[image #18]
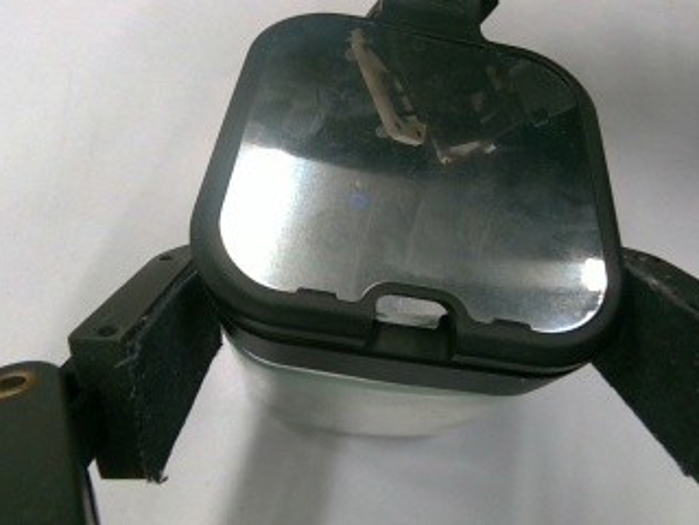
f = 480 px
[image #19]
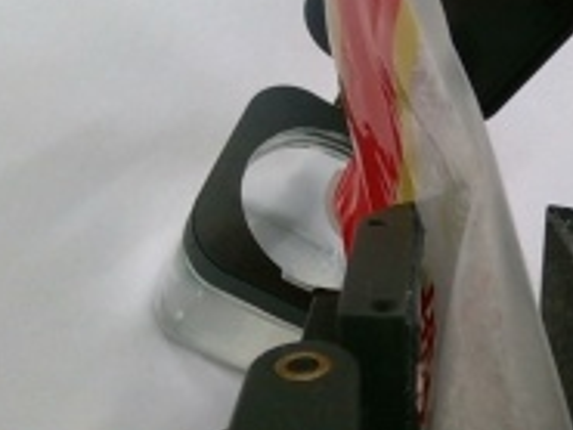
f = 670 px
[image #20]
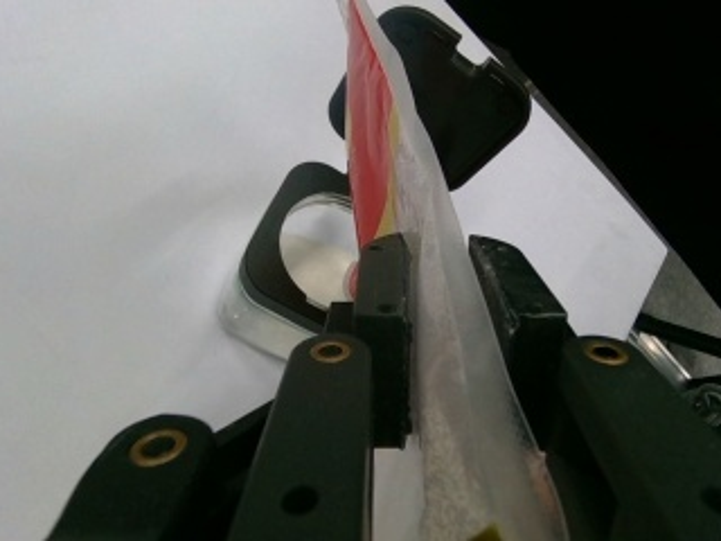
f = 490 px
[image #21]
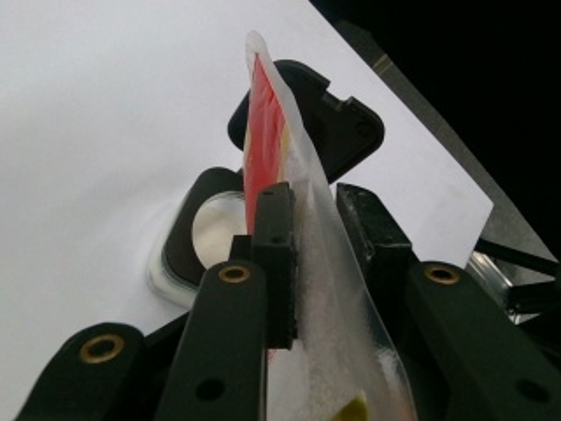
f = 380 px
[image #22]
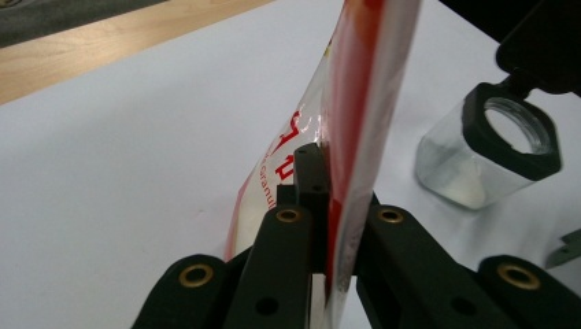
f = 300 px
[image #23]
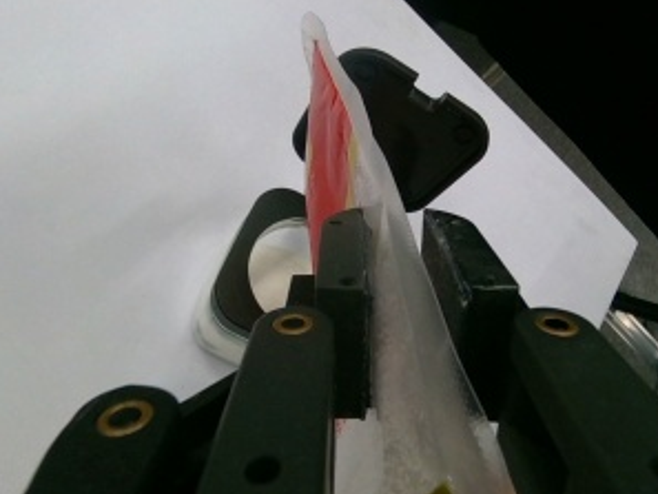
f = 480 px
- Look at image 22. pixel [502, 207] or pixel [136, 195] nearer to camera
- Pixel [136, 195]
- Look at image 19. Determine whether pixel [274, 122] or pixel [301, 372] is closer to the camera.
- Pixel [301, 372]
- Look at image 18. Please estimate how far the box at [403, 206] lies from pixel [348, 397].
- 4.0 cm
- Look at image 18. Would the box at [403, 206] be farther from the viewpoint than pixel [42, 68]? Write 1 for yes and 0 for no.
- 0
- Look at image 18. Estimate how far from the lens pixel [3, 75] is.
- 19.8 cm
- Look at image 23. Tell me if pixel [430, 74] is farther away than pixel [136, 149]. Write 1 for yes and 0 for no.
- 1
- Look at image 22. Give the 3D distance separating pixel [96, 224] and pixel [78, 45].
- 18.7 cm
